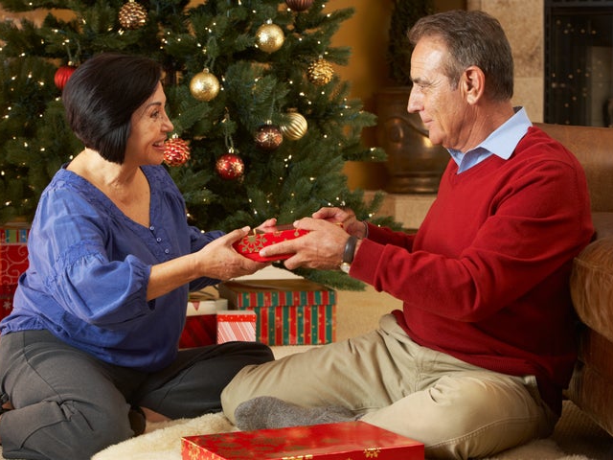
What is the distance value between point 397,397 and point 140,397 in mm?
582

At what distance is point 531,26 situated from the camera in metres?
5.23

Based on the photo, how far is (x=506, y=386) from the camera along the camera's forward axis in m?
1.75

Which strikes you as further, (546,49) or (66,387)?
(546,49)

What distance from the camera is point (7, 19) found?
3370 mm

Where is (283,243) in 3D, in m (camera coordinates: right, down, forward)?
(-0.04, 0.03, 1.83)

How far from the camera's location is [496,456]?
1754 millimetres

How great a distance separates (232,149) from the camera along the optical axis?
317 centimetres

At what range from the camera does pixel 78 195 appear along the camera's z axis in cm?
195

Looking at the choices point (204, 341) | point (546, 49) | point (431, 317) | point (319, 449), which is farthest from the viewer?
point (546, 49)

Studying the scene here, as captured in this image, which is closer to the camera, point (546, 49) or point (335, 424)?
point (335, 424)

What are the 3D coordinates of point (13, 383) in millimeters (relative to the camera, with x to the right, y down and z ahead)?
(-600, 315, 1992)

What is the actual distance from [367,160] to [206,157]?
66cm

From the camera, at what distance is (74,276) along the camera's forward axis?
183 cm

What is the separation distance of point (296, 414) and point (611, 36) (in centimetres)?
408

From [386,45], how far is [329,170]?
2.68 meters

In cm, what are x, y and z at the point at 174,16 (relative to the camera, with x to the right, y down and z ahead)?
(-44, -72, 327)

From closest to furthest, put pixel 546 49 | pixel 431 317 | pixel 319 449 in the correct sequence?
pixel 319 449
pixel 431 317
pixel 546 49

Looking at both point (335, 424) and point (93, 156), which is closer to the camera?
point (335, 424)

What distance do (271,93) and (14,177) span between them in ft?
2.94

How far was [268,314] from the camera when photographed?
3173 millimetres

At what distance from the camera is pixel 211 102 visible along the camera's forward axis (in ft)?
10.5

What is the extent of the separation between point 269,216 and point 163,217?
1050 mm
